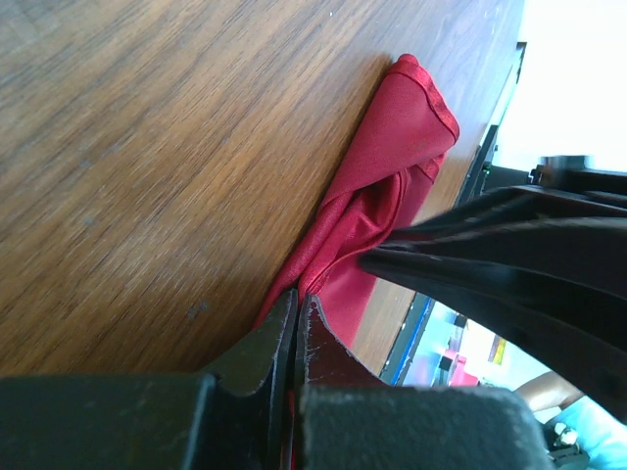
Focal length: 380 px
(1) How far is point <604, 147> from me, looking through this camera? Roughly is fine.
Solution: 72 centimetres
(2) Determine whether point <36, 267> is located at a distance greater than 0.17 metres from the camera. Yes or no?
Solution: No
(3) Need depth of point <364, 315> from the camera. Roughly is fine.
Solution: 26 centimetres
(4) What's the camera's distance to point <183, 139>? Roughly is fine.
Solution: 9 centimetres
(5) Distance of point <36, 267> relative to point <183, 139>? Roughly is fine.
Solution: 4 centimetres
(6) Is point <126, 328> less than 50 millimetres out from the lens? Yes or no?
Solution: No
